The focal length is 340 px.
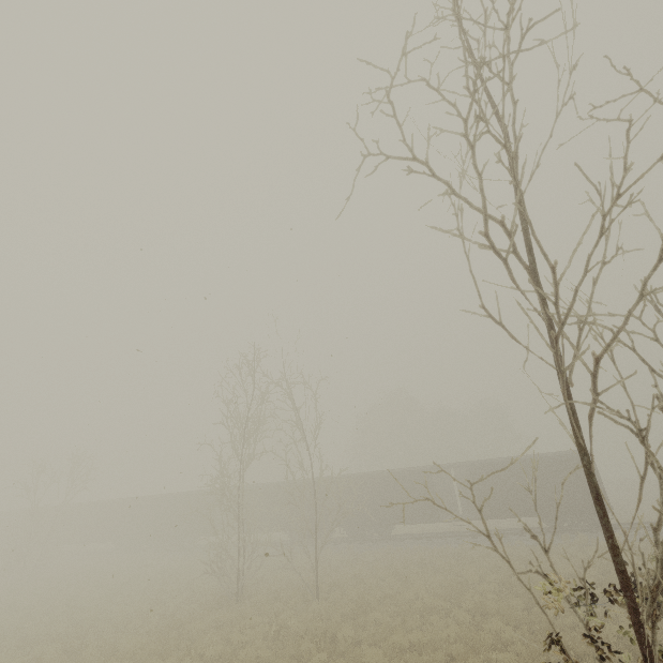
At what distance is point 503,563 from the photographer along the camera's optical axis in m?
18.2

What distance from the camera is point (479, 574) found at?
1684 cm

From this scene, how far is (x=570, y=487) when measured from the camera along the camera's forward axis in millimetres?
22543

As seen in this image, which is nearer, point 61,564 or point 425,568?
point 425,568

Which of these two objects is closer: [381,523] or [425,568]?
[425,568]

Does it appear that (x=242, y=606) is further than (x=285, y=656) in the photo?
Yes

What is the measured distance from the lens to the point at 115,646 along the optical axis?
12909 mm

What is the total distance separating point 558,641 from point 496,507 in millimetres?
24078

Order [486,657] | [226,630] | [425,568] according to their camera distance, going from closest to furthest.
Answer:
[486,657] → [226,630] → [425,568]

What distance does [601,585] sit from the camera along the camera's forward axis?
13.2 m

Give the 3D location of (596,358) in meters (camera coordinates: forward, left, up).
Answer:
(3.12, -2.44, -0.26)

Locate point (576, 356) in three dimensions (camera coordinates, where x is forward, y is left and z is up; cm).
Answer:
(317, -230, -24)

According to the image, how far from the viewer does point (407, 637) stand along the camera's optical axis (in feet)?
35.9

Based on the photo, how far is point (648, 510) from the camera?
29399 mm

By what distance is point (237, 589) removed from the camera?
1670 cm

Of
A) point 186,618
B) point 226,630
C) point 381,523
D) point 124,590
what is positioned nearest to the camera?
point 226,630

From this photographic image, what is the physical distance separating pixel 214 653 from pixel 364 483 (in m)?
17.6

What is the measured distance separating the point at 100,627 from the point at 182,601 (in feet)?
12.6

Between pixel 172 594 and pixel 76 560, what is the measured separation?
2408cm
